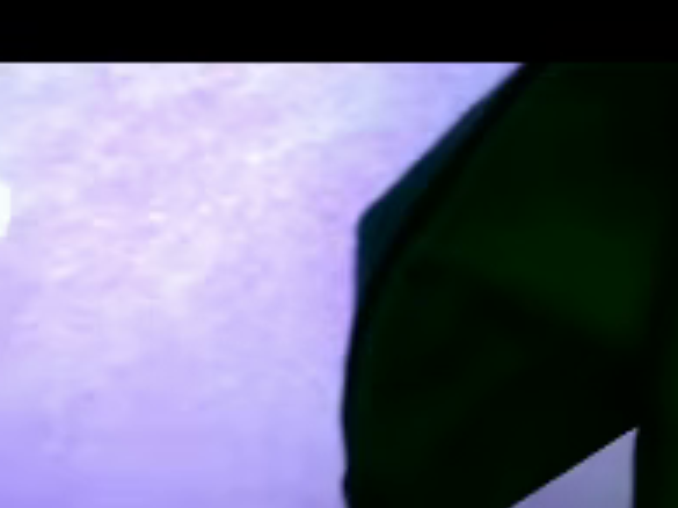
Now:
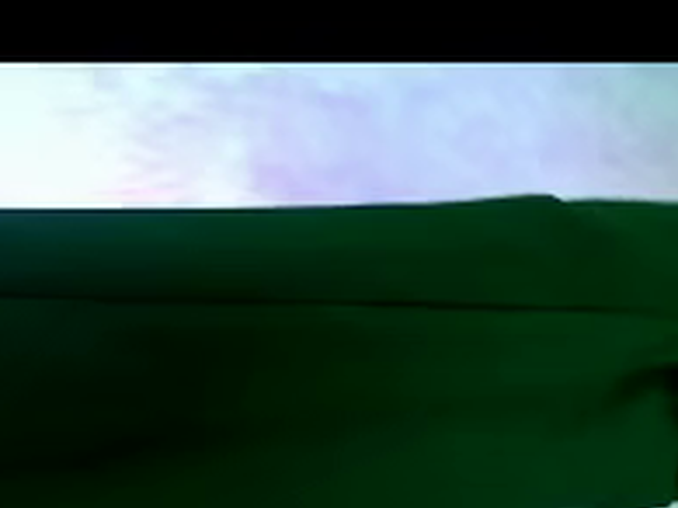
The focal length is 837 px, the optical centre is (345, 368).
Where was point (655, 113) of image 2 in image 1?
out of view
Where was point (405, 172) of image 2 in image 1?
out of view
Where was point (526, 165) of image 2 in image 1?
out of view
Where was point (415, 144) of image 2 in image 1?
out of view
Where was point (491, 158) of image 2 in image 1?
out of view
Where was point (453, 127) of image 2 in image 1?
out of view
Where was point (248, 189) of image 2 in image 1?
out of view
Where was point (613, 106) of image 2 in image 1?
out of view
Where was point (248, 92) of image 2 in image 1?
out of view
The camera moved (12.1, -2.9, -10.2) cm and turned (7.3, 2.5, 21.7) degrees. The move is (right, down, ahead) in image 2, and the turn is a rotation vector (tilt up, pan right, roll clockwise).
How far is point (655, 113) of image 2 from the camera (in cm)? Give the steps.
In image 1: out of view, so can't triangulate
Depth ~ 42.5 cm
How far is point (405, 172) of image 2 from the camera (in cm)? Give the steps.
In image 1: out of view, so can't triangulate
Depth ~ 34.4 cm
